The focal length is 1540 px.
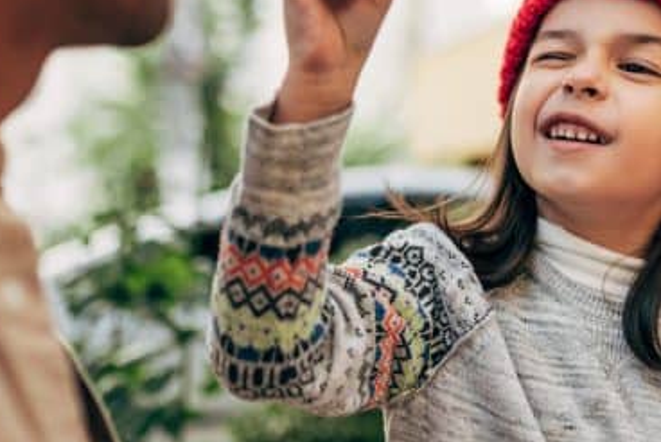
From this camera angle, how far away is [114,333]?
3.95m

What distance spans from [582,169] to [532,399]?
1.13 feet

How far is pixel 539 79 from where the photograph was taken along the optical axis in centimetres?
233

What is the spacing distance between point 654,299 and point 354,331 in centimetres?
59

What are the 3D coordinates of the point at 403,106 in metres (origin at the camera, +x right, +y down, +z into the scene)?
(1.28, -2.00, 27.04)

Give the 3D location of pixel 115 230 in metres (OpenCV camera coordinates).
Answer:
(-0.55, 0.03, 3.98)

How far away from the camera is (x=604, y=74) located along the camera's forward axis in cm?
230

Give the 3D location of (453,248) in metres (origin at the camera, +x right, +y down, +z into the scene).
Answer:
(0.18, 0.04, 2.26)

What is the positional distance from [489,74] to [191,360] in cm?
1501

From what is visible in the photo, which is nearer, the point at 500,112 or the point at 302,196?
the point at 302,196

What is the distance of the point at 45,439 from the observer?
1100 millimetres

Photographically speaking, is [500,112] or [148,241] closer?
[500,112]

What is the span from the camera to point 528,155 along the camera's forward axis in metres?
2.31

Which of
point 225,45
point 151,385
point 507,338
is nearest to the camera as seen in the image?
point 507,338

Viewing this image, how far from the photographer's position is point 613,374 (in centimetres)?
226

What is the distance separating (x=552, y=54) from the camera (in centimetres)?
238

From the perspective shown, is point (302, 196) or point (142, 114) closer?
point (302, 196)

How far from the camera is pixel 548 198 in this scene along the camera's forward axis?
234 cm

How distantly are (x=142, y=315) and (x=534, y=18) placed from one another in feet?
5.78

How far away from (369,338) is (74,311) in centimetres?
209

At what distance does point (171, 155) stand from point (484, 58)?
30.3 feet

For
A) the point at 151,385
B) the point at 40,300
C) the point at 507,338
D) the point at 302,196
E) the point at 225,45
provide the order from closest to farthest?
1. the point at 40,300
2. the point at 302,196
3. the point at 507,338
4. the point at 151,385
5. the point at 225,45

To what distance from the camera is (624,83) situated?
2.31 meters
